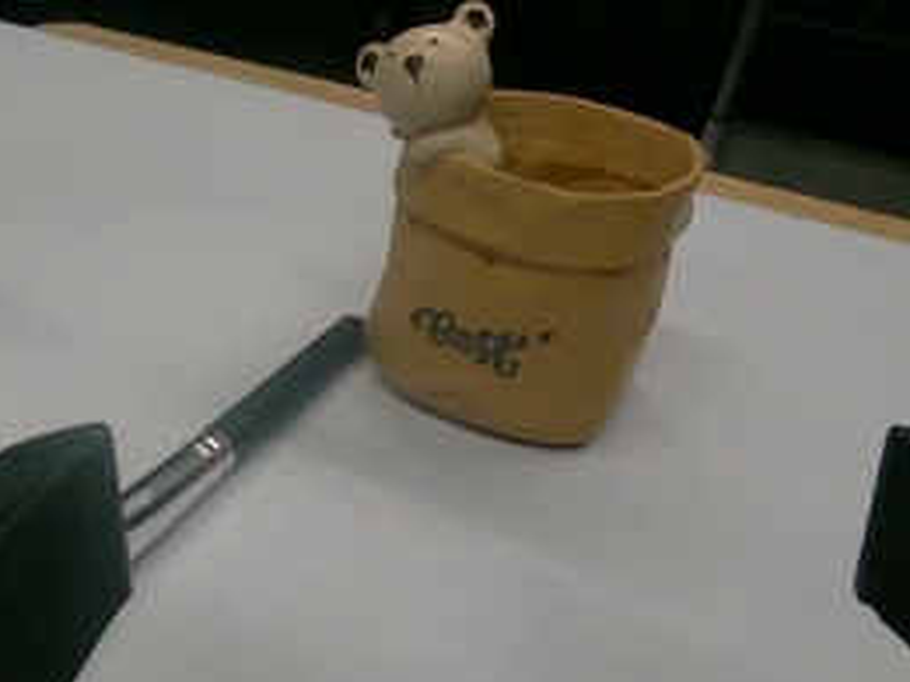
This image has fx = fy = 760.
the small tan pot_width	7.2cm.
